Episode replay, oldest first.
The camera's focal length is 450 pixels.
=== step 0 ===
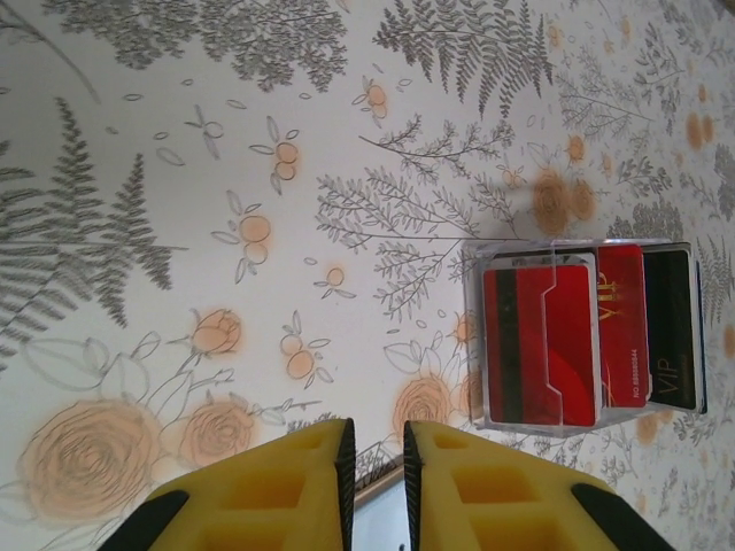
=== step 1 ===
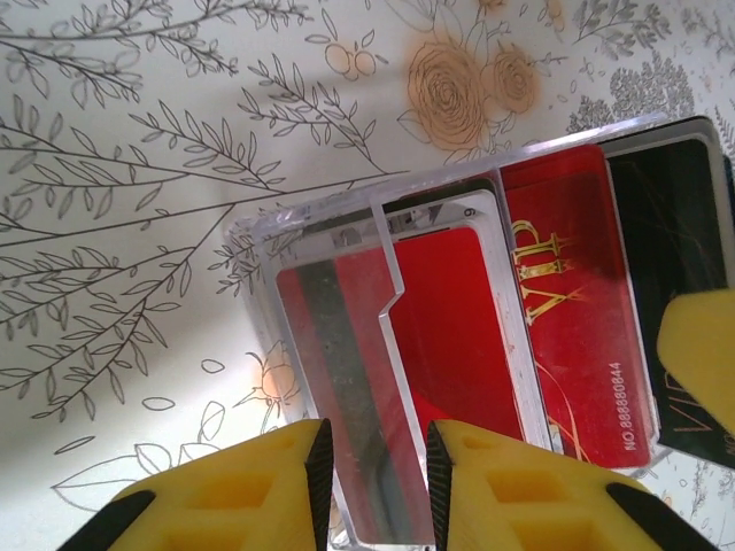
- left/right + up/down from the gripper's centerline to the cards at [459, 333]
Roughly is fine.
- right 19 mm / up 14 mm
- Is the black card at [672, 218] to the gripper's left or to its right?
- right
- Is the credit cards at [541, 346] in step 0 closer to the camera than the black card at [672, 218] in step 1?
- no
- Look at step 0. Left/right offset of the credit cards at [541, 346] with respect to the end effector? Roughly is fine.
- right 87 mm
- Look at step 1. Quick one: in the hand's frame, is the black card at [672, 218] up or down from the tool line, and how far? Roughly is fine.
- up 37 mm
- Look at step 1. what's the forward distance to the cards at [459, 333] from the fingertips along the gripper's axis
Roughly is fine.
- around 19 mm
